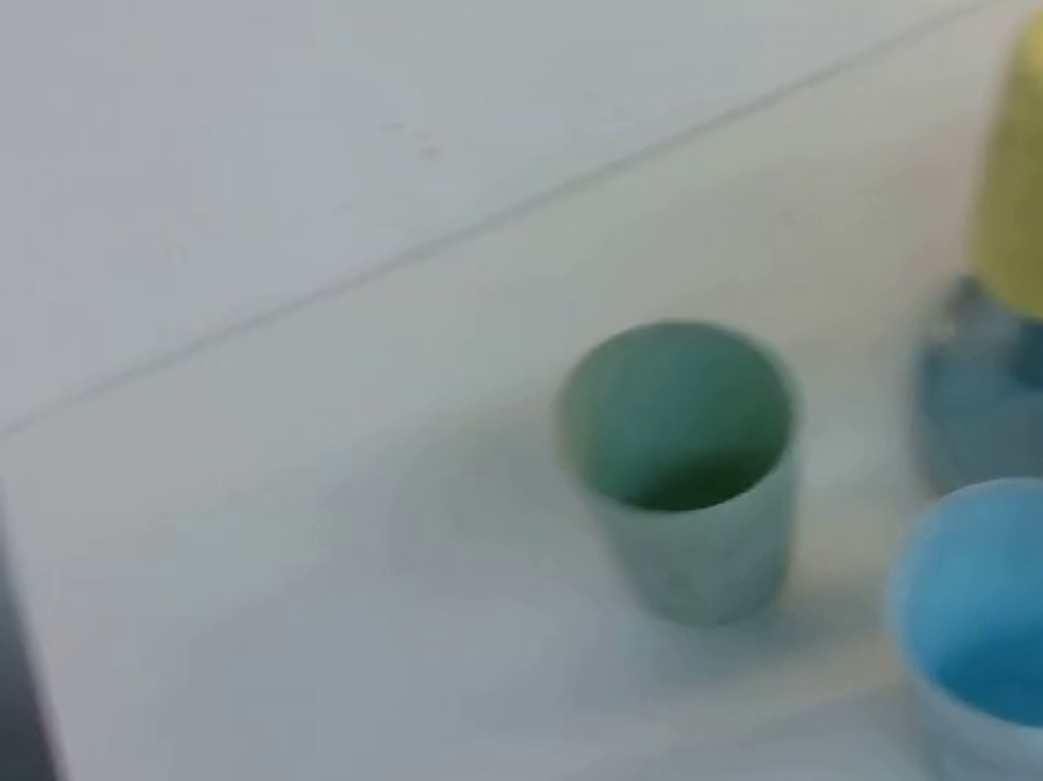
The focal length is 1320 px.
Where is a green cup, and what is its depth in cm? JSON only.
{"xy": [676, 414], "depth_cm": 47.0}
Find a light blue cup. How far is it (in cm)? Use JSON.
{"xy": [1035, 586], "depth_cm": 40.6}
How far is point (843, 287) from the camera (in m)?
0.569
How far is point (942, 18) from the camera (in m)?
0.663
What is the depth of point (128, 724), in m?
0.473
